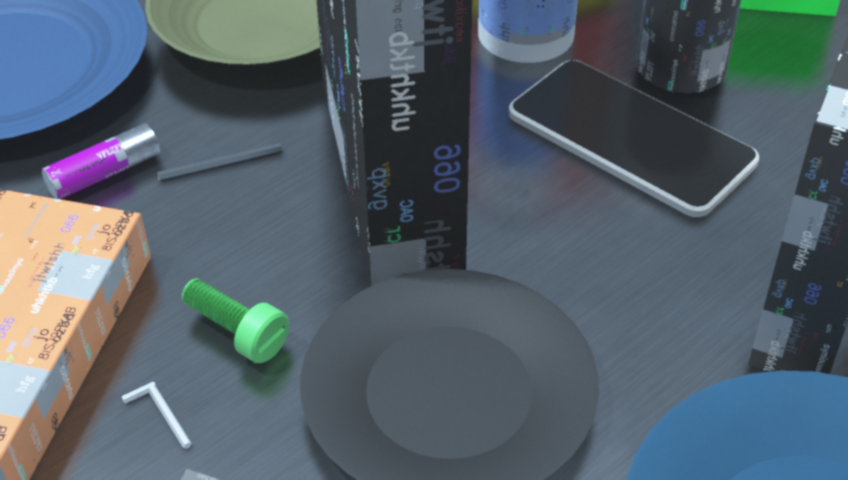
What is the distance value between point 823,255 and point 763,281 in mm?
117

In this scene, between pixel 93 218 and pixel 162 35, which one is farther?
pixel 162 35

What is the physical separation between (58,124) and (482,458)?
1.240ft

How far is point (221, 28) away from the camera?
89.6cm

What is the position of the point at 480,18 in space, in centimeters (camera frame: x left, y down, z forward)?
(-3.9, -15.2, 87.7)

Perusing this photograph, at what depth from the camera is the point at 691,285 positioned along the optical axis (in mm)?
726

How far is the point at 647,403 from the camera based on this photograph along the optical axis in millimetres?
668

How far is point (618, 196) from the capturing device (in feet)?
2.55

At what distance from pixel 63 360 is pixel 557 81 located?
0.37 metres

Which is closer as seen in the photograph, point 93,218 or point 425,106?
point 425,106

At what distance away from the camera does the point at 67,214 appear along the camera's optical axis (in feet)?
2.36

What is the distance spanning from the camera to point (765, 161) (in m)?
0.80

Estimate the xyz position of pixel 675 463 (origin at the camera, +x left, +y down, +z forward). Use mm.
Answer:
(-123, 109, 624)

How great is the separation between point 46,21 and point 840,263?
0.58m

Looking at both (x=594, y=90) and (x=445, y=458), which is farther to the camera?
(x=594, y=90)

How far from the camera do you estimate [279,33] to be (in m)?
0.89

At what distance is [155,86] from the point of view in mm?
857
